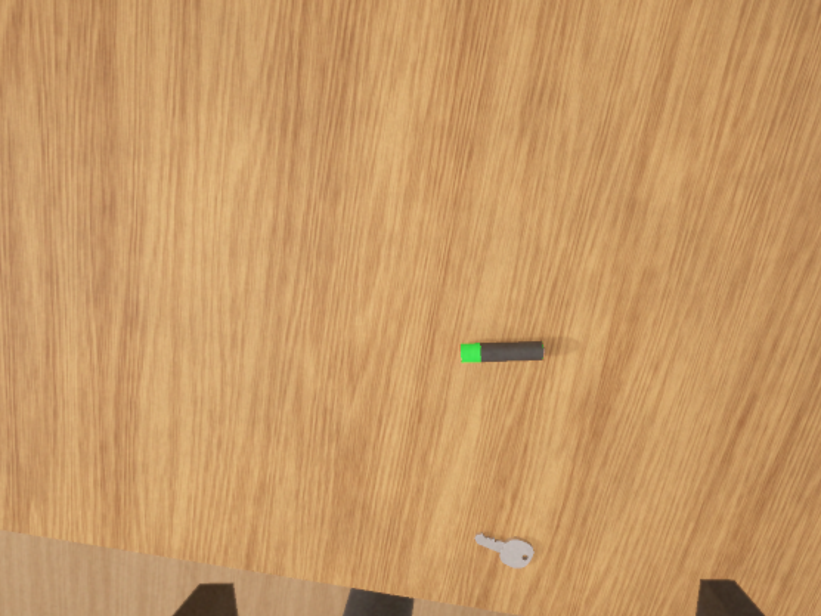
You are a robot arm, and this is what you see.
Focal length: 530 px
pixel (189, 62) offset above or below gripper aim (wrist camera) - 129 millimetres up
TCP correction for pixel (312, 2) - 70 millimetres to the left, 154 millimetres up
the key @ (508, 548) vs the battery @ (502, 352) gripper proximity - the battery
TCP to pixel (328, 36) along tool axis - 206 millimetres
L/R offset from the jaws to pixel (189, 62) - 130 millimetres to the left
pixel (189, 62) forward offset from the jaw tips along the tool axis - 206 millimetres
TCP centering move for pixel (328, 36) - 64 millimetres to the left, 140 millimetres up
